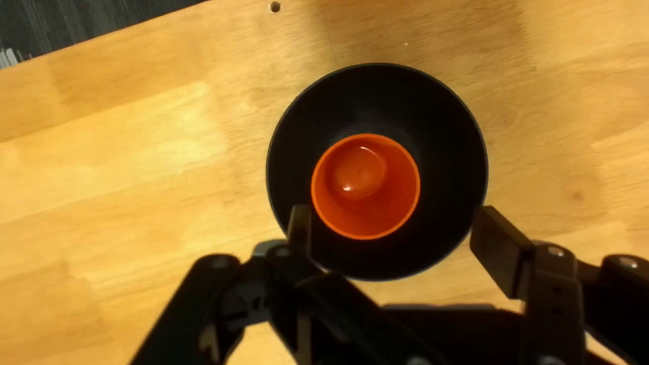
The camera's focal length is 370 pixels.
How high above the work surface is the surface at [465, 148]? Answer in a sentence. Its height is 5.0 centimetres.
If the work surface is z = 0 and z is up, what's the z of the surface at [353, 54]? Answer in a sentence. Its height is 0.0 centimetres.
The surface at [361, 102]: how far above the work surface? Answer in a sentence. It's 2.1 centimetres up.
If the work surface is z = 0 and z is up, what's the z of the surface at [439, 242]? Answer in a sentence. Its height is 5.0 centimetres.
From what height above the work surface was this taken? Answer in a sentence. It's 35.9 centimetres up.
